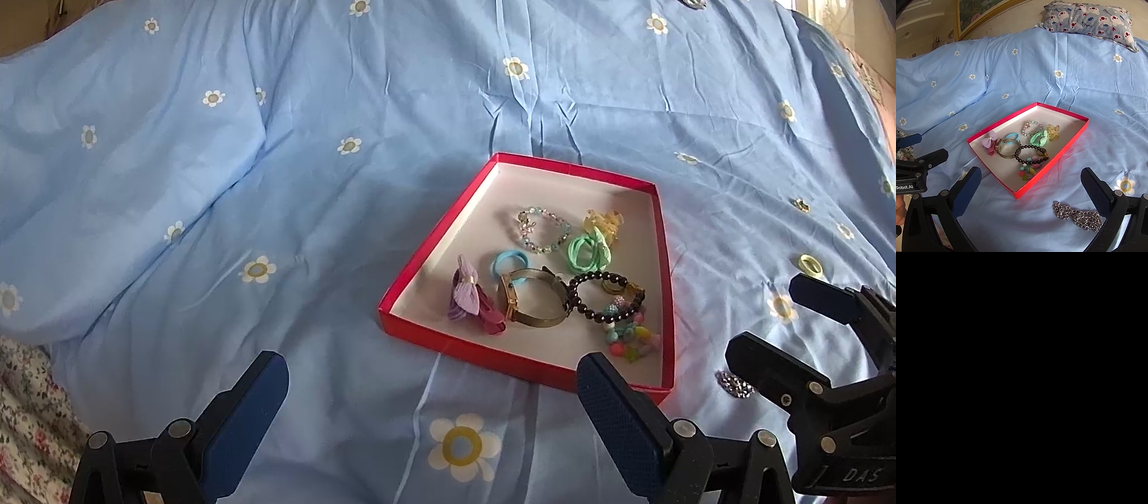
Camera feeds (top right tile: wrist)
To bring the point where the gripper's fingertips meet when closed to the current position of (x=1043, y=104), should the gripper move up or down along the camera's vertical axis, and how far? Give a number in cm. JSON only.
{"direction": "up", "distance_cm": 12.3}

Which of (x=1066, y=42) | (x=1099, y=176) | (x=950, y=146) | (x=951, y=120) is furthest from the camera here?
(x=951, y=120)

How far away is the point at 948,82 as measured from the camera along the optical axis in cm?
67.3

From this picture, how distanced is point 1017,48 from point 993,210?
76.8cm

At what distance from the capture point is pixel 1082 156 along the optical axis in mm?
224

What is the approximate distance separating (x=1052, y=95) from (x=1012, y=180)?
43.6cm

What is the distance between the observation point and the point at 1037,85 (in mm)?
581

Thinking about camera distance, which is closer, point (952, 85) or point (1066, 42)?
point (1066, 42)

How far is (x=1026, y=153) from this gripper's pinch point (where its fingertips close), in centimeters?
14.1

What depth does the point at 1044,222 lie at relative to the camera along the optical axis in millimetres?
125

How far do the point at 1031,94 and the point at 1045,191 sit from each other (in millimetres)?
494

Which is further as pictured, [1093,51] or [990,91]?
[990,91]

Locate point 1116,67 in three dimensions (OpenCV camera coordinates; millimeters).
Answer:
(426, -280, 368)

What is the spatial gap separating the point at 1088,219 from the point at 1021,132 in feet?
0.885

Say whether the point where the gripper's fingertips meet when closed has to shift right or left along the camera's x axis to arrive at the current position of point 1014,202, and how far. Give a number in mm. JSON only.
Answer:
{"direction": "left", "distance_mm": 25}

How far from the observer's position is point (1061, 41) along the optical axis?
1.591 ft

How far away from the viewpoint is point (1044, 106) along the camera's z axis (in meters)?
0.420

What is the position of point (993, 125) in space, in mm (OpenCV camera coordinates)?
(-84, -2, 347)

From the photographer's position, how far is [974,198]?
178 millimetres

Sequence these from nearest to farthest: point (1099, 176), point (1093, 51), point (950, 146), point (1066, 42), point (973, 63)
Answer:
point (1099, 176), point (950, 146), point (1093, 51), point (1066, 42), point (973, 63)

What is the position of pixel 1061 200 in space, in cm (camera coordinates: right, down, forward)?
(5.9, 11.6, 15.1)

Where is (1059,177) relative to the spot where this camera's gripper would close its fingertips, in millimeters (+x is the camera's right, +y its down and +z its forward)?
(58, 49, 67)

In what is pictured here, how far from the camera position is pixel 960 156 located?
0.312 metres

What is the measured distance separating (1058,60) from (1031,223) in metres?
0.628

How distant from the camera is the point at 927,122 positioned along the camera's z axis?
1.749ft

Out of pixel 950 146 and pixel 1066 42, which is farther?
pixel 1066 42

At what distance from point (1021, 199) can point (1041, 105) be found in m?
0.333
